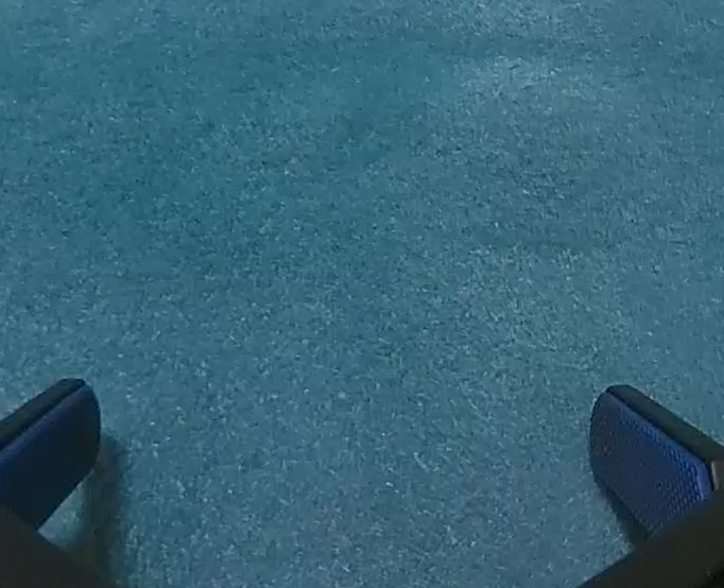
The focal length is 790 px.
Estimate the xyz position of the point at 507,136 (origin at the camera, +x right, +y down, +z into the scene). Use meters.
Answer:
(0.040, -0.043, 0.211)

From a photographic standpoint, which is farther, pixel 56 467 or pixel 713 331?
pixel 713 331

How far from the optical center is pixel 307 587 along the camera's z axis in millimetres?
150

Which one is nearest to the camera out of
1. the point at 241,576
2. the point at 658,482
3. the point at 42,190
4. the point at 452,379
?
the point at 658,482

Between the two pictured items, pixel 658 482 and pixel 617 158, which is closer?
pixel 658 482

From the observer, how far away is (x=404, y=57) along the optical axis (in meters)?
0.228

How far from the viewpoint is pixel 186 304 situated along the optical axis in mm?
184

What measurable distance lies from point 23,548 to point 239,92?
168 mm

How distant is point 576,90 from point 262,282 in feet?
0.356

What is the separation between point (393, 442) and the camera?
16.7 centimetres

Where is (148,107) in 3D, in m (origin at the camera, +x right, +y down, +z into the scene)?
(-0.060, -0.052, 0.214)

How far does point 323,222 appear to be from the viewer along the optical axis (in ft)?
0.643

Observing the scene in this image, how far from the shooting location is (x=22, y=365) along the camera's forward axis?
0.569 feet

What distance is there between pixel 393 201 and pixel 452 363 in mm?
47

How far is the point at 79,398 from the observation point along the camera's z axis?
133 millimetres

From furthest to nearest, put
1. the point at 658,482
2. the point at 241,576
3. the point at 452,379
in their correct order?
the point at 452,379 > the point at 241,576 > the point at 658,482

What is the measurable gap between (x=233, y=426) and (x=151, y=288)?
41 mm

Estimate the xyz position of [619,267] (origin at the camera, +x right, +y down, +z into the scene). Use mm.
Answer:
(64, -6, 189)

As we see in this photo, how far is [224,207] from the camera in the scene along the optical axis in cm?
19.8

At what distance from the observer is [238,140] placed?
0.209m

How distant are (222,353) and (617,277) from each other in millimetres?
96

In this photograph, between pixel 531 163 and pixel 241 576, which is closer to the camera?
pixel 241 576

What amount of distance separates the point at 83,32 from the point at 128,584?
165mm
